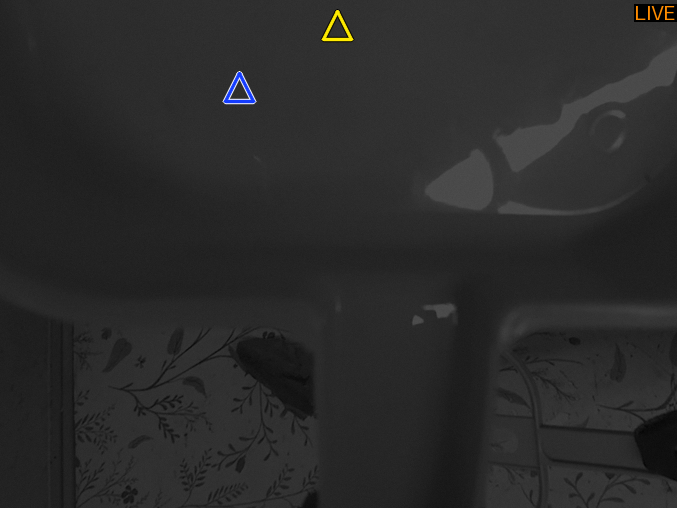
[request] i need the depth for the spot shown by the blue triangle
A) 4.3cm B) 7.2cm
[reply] B)
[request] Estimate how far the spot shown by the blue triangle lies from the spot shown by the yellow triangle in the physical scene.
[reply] 1.5cm
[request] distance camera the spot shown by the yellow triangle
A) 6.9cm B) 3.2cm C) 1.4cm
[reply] A)
